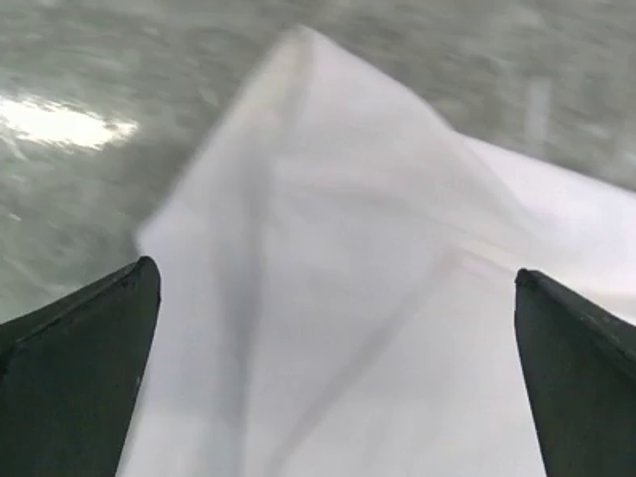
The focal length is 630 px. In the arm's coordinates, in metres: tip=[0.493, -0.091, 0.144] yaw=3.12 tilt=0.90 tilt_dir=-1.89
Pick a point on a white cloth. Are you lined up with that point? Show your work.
White cloth: at (332, 432)
Spot straight below the gripper: (244, 236)
Offset right in the image: about 0.042 m
Offset up in the image: about -0.093 m
Image right, in the arm's axes = (cos(yaw), sin(yaw)) = (cos(3.12), sin(3.12)) = (-1.000, 0.022)
Image up, in the arm's axes = (-sin(yaw), cos(yaw)) = (-0.022, -1.000)
Move = offset right * image right + offset up * image up = 0.042 * (-1.000, 0.022) + (-0.093) * (-0.022, -1.000) = (-0.040, 0.094) m
New position = tip + move = (0.493, -0.091) + (-0.040, 0.094) = (0.453, 0.003) m
Length of the move = sqrt((-0.040)^2 + 0.094^2) = 0.102 m
Lined up (within 0.02 m)? 0.102 >= 0.02, so no
